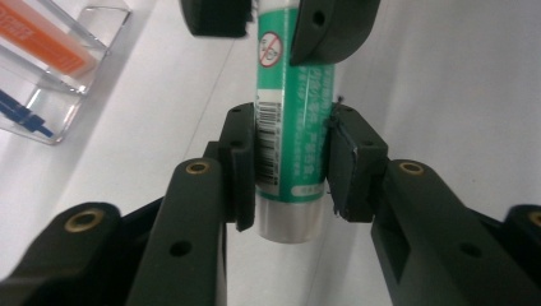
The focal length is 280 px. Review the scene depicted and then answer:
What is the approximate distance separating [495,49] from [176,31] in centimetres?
20.1

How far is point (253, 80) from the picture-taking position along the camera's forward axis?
0.173m

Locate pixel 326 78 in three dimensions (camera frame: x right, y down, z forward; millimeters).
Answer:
(16, -22, 81)

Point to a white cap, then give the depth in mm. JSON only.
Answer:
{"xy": [290, 222], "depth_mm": 87}

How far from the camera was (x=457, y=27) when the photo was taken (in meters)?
0.150

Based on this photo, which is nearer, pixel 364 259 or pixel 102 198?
pixel 364 259

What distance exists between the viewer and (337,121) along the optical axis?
0.086 metres

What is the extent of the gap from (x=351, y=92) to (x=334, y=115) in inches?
2.87

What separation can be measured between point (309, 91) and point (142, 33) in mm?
191

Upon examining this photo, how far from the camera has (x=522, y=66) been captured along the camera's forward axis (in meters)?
0.135

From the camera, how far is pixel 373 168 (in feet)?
0.246

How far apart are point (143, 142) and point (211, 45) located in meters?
0.081

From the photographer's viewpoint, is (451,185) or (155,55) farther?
(155,55)

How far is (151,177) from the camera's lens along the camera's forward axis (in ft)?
0.556

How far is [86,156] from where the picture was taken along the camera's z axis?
0.189m

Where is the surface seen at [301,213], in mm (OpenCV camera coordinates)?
(10, 19, 87)

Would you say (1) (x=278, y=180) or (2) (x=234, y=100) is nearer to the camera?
(1) (x=278, y=180)

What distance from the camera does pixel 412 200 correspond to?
60 millimetres
